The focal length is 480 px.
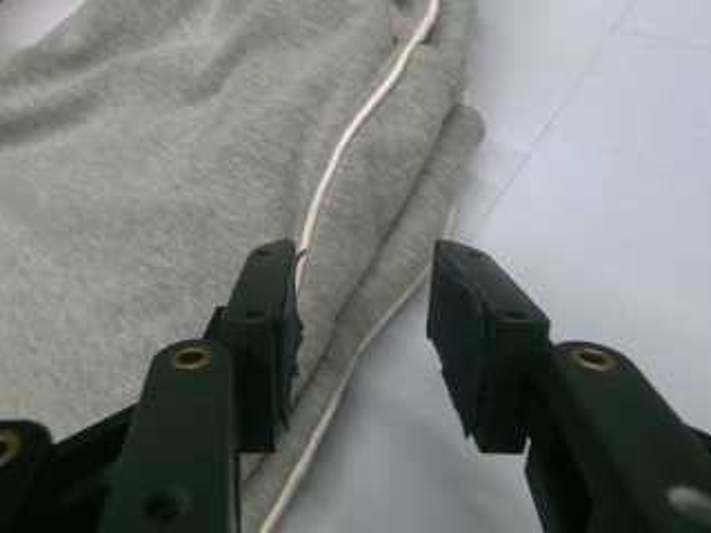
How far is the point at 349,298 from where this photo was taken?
0.140m

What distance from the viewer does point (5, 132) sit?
199mm

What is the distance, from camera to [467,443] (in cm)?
12.8

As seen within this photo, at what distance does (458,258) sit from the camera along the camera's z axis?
0.302 feet

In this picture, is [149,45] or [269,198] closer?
[269,198]

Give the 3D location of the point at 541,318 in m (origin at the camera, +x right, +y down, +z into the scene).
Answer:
(0.027, 0.008, 0.072)

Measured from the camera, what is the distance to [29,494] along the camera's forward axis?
0.163ft

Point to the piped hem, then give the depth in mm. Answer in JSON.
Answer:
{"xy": [356, 323], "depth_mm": 141}

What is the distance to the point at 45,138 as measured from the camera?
19.8 centimetres

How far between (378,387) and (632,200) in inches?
4.07

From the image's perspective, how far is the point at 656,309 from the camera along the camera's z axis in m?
0.142

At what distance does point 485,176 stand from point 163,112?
0.420 ft

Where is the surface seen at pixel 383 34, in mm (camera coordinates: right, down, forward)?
(10, -84, 175)

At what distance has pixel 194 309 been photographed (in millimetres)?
133

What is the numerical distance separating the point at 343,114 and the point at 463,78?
4.5 centimetres

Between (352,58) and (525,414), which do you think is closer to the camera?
(525,414)

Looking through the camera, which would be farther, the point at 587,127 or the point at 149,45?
the point at 149,45

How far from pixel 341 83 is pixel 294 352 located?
0.361ft
